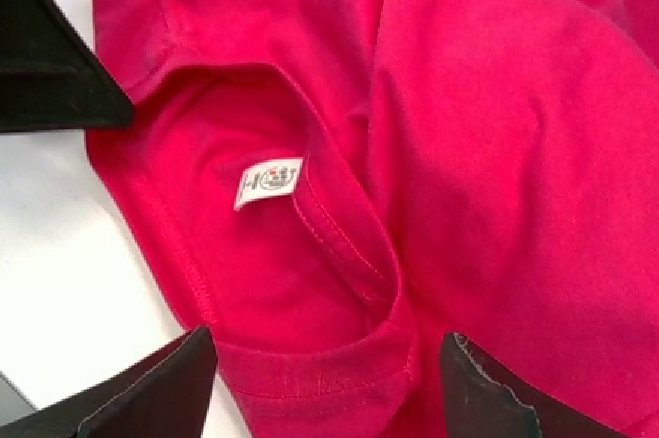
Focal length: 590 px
Q: I'm aiming for the magenta-red cloth t-shirt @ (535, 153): left or right from here?
A: Right
Q: For alignment with the small white label, would you move the gripper left or right?
A: Left
Q: Distance the end effector must still advance to draw level with the magenta-red cloth t-shirt?
A: 3.1 inches
Q: Along the tool's pointing axis, how far past the tip is the small white label?
A: 4.7 inches
